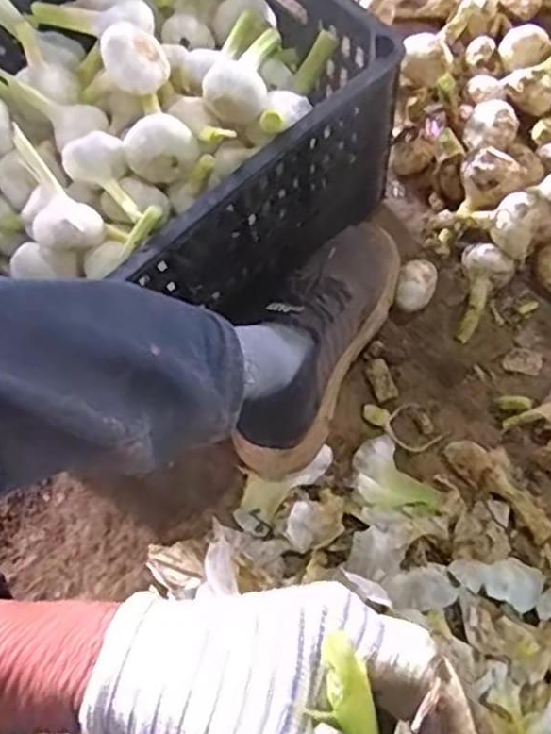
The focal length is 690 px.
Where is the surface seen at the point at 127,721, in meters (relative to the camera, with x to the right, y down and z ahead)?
(-0.048, 0.116, 0.234)

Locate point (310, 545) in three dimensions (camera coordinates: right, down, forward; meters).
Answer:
(0.032, 0.160, 0.625)

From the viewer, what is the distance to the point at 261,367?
58.2 cm

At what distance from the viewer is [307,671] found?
0.775 feet

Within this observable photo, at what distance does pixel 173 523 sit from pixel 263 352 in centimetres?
19.2

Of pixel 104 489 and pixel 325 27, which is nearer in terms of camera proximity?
pixel 325 27

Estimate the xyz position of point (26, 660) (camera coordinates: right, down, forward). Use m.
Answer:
(-0.086, 0.101, 0.247)

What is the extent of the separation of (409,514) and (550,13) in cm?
62.3

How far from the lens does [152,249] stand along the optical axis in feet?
1.620

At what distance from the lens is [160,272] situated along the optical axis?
0.539 m

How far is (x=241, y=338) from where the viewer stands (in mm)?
577

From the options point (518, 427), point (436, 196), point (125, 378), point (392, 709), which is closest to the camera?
point (392, 709)

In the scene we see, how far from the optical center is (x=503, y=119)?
2.277 feet

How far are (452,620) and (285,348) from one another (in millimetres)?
268

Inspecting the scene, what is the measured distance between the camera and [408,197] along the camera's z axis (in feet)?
2.497

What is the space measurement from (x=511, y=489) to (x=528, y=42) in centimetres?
49.3

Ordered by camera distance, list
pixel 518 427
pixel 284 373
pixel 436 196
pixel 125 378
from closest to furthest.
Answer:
pixel 125 378
pixel 284 373
pixel 518 427
pixel 436 196

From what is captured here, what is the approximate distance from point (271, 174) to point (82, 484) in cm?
34.5

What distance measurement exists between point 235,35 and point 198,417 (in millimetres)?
334

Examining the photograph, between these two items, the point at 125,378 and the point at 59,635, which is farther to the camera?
the point at 125,378

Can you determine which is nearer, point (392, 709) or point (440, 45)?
point (392, 709)

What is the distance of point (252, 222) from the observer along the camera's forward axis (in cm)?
58.5

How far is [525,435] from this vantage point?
0.657 metres
